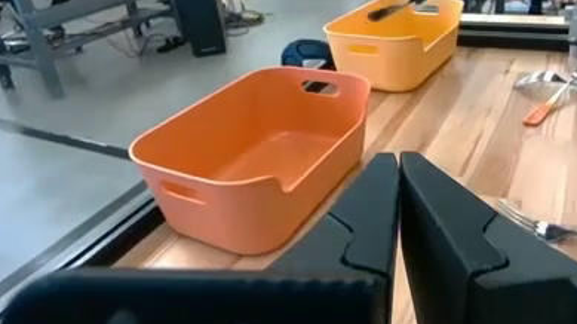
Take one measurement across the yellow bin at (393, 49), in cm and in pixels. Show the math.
Physical size ≈ 18.4 cm
Edges: (330, 43), (456, 43)
Size in pixels = 456 − 330 = 126 px
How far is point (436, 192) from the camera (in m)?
0.082
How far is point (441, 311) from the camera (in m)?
0.073
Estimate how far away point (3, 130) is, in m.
2.715
